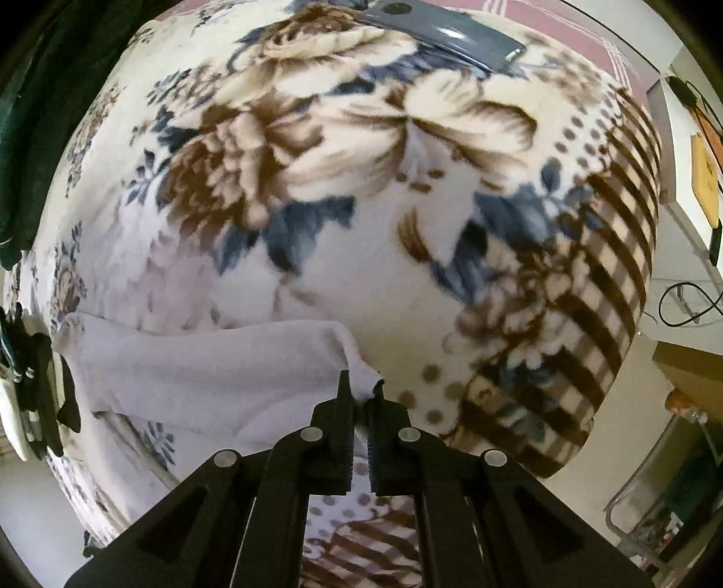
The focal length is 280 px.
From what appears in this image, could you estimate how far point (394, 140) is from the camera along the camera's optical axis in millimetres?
149

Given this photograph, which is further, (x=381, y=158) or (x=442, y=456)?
(x=381, y=158)

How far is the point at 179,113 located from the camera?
0.565ft

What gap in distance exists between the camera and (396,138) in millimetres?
149

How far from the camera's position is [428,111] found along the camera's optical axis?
14.9cm

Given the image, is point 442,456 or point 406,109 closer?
point 442,456

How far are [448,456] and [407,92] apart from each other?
8.06 inches

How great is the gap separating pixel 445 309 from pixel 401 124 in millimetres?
117

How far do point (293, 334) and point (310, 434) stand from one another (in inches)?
2.66

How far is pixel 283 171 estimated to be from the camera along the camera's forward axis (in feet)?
0.513

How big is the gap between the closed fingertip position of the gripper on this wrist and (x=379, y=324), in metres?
0.029

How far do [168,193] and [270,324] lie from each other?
140 millimetres

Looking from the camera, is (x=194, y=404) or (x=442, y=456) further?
(x=194, y=404)

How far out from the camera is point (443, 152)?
145 millimetres

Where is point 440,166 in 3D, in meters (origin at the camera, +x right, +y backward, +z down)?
(0.047, -0.145, -0.078)

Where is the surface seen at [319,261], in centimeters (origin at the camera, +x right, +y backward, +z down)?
(-2.2, -15.0, -2.1)

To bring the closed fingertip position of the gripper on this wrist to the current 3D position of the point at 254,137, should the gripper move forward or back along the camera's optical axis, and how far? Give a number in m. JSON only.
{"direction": "forward", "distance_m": 0.032}

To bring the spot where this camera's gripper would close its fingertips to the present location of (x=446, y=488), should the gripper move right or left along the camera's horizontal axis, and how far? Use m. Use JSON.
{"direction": "right", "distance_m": 0.021}

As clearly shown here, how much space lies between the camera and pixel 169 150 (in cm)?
17.1

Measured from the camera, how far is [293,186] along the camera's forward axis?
6.10 inches

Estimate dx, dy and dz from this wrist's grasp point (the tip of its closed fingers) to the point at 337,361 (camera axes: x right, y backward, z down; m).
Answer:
(-0.012, -0.007, -0.007)

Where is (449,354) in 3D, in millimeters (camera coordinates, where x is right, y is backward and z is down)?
(45, -135, 27)

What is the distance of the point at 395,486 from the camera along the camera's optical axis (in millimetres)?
69

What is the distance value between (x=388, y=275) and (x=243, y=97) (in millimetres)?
182

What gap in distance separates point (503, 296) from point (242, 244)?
0.494 feet
